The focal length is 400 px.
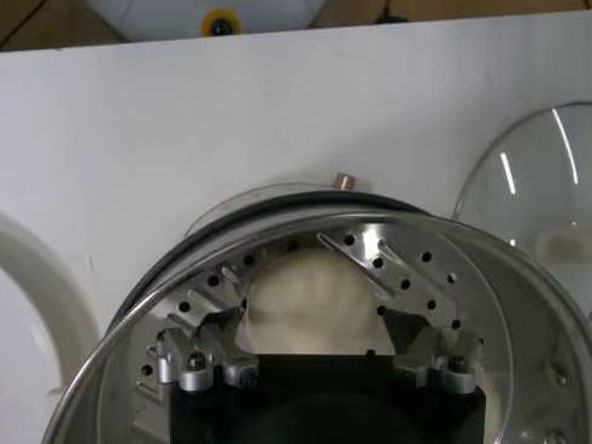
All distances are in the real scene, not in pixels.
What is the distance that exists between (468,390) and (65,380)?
1.130ft

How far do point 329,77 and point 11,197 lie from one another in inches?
11.94

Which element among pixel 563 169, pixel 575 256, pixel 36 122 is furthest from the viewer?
pixel 563 169

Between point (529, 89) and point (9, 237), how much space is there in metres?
0.521

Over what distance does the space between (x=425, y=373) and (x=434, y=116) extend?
308 mm

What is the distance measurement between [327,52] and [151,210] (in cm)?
21.9

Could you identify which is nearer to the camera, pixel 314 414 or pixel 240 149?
pixel 314 414

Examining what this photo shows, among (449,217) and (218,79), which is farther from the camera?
(449,217)

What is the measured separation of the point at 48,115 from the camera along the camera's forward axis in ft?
1.100

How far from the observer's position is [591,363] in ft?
0.684

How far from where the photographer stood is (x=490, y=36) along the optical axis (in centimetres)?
39.1

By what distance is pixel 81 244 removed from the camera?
356 mm

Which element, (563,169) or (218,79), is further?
(563,169)

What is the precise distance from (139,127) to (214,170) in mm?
75

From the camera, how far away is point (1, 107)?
32.8 centimetres

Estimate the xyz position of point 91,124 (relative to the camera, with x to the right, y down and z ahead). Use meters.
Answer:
(-0.179, -0.085, 0.343)

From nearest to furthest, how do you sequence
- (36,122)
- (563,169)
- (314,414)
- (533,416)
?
(314,414) < (533,416) < (36,122) < (563,169)

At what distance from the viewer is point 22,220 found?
0.344m

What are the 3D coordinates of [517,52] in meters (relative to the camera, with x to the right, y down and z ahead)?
(0.225, -0.172, 0.398)

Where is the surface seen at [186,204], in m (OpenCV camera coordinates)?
(-0.102, -0.016, 0.367)

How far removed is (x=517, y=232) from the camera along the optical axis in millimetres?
426

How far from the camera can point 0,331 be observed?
34.1 centimetres

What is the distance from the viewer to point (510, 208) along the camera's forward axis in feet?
1.379
